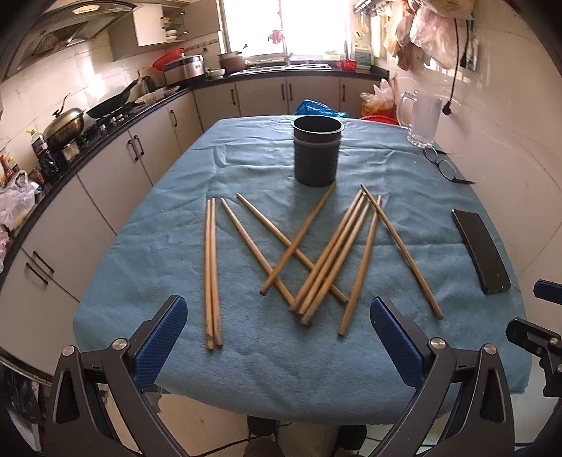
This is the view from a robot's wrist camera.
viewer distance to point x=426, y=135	434 mm
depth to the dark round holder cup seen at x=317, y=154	305 mm
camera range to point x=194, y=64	1157 mm
